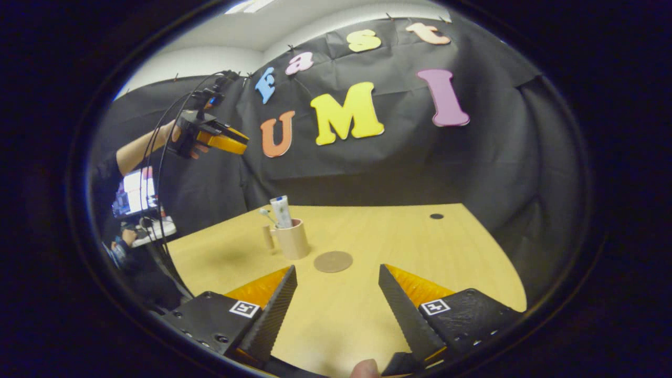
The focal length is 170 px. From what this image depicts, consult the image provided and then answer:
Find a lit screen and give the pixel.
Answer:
(134, 192)

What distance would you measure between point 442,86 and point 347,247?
29.10 inches

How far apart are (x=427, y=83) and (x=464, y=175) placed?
43.8 cm

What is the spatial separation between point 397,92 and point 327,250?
0.706 metres

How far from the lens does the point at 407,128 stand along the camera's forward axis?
0.560m

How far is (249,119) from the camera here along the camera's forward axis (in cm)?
108.2

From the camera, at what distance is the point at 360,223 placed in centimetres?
57.2

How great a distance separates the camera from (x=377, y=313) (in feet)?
0.622

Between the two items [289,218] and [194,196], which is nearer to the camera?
[289,218]

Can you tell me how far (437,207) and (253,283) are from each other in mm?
663

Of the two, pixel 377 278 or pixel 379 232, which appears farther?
pixel 379 232

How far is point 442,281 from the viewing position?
21.9 centimetres

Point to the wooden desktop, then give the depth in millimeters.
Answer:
[420,246], 359 millimeters

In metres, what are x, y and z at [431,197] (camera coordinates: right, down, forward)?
(0.379, 0.019, 0.605)

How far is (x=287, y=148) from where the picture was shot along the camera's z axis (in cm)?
89.4

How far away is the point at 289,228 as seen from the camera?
41.0 cm

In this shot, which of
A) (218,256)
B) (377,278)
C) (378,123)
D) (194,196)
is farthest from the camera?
(194,196)

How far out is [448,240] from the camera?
35.0 centimetres

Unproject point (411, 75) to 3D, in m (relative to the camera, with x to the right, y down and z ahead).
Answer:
(0.308, -0.558, 0.485)

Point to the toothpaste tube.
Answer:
(281, 211)

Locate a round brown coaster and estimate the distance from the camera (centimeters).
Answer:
[333, 262], 35.9 centimeters

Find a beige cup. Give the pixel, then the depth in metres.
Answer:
(293, 240), 0.386 metres
